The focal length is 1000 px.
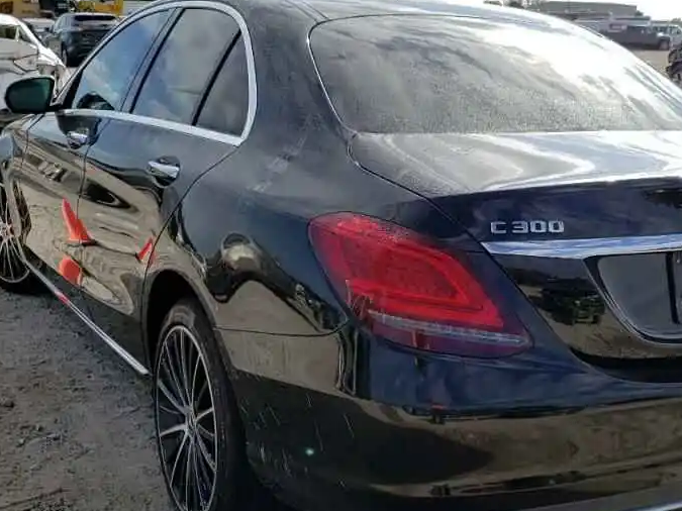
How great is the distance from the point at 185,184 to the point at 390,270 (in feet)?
3.60

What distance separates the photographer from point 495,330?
2166 millimetres

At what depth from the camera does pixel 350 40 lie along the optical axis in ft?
10.2

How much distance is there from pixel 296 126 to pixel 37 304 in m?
3.57

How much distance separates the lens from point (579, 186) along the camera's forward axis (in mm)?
2264

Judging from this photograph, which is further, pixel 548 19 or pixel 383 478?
pixel 548 19

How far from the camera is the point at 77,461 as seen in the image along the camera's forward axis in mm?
3846

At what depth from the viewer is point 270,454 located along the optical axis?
2605 millimetres

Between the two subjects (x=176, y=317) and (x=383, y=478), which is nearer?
(x=383, y=478)

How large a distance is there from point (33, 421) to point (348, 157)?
2283mm

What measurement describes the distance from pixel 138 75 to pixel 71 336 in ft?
5.86

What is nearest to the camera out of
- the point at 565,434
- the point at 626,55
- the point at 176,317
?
the point at 565,434

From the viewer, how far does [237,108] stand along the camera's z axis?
3.10 m

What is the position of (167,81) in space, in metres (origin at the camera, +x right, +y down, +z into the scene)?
(-0.62, -0.63, 3.72)

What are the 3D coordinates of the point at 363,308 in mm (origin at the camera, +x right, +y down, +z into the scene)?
(51, 119, 2259)

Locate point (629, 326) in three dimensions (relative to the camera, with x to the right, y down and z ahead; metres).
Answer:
(0.65, 0.16, 2.22)

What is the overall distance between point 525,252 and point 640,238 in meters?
0.27

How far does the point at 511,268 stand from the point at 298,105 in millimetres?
936

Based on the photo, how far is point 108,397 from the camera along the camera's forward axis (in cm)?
444

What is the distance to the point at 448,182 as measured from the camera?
2319 millimetres

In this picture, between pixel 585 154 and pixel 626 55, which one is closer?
pixel 585 154

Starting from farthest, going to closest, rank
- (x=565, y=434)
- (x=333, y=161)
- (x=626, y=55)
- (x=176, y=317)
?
(x=626, y=55) → (x=176, y=317) → (x=333, y=161) → (x=565, y=434)

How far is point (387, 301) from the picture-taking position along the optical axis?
2225 mm
